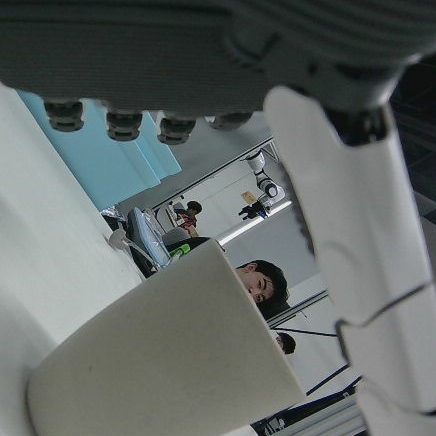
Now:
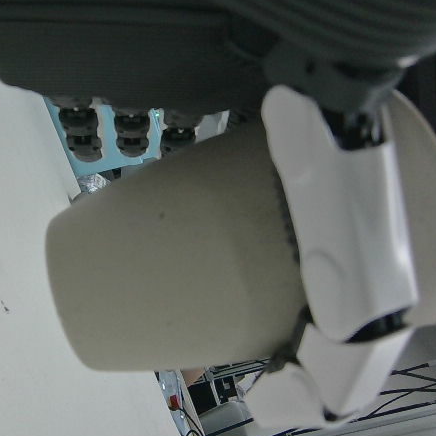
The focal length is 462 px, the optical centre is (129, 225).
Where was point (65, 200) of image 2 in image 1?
[103, 242]
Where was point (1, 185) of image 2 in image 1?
[66, 260]
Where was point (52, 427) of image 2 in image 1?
out of view
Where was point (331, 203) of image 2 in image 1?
moved
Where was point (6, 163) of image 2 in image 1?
[60, 235]
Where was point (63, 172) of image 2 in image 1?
[92, 214]
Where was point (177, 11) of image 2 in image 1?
on the gripper
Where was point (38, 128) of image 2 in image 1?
[62, 181]
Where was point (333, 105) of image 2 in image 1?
on the gripper
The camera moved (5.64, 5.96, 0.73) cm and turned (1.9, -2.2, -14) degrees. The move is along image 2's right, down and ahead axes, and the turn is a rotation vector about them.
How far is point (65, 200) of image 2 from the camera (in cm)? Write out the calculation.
Same point in image 1: (103, 242)
Lens distortion: small
Corrected for the turn = (103, 242) rotated by (-1.9, 2.2, 14) degrees = (115, 253)
Disparity in y = 253 − 200 = 53 px
Pixels from centre = 253 − 225 = 28 px
Depth = (focal length × move down − pixels from centre × move ahead) / disparity = (462 × 5.96 − 28 × 0.73) / 53 = (2753.52 − 20.44) / 53 = 2733.08 / 53 = 51.6 cm
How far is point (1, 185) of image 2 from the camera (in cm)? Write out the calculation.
Same point in image 1: (66, 260)
Lens distortion: small
Corrected for the turn = (66, 260) rotated by (-1.9, 2.2, 14) degrees = (75, 261)
Disparity in y = 261 − 185 = 76 px
Pixels from centre = 261 − 225 = 36 px
Depth = (focal length × move down − pixels from centre × move ahead) / disparity = (462 × 5.96 − 36 × 0.73) / 76 = (2753.52 − 26.28) / 76 = 2727.24 / 76 = 35.9 cm
